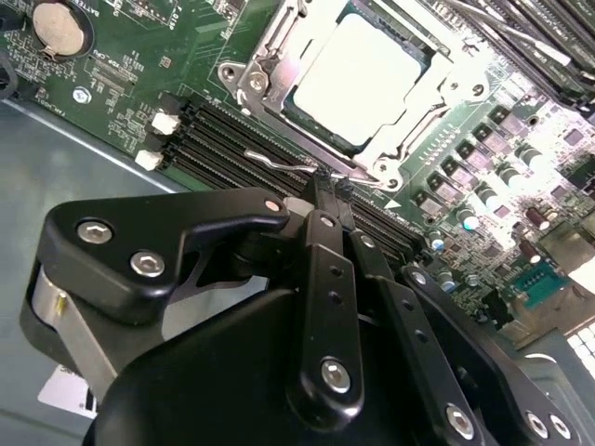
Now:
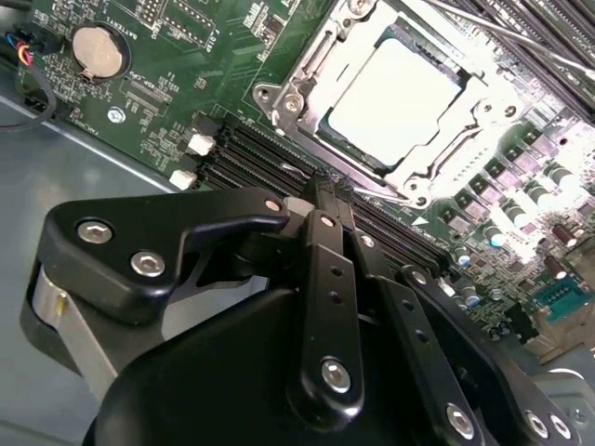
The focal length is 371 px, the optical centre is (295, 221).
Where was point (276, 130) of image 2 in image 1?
[242, 110]
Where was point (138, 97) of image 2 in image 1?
[102, 76]
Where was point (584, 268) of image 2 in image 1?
[559, 253]
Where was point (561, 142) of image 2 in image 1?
[531, 122]
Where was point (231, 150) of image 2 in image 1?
[197, 130]
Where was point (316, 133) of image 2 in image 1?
[282, 112]
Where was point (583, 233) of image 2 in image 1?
[557, 217]
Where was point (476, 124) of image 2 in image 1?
[443, 103]
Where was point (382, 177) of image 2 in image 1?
[351, 158]
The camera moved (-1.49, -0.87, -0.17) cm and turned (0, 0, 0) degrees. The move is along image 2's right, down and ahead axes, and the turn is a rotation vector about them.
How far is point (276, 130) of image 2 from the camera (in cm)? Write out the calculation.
Same point in image 1: (242, 110)
Lens distortion: small
Corrected for the turn = (242, 110) rotated by (0, 0, 0) degrees = (242, 110)
Parallax in x = 242 - 276 = -34 px
Pixels from centre = 242 - 295 = -53 px
Depth = (focal length * move right - pixels from centre * move ahead) / parallax = (371 * (-1.49) - (-53) * (-0.17)) / (-34) = (-552.79 - 9.01) / (-34) = -561.8 / (-34) = 16.5 cm
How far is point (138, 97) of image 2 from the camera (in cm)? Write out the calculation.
Same point in image 1: (102, 76)
Lens distortion: small
Corrected for the turn = (102, 76) rotated by (0, 0, 0) degrees = (102, 76)
Parallax in x = 102 - 138 = -36 px
Pixels from centre = 102 - 295 = -193 px
Depth = (focal length * move right - pixels from centre * move ahead) / parallax = (371 * (-1.49) - (-193) * (-0.17)) / (-36) = (-552.79 - 32.81) / (-36) = -585.6 / (-36) = 16.3 cm
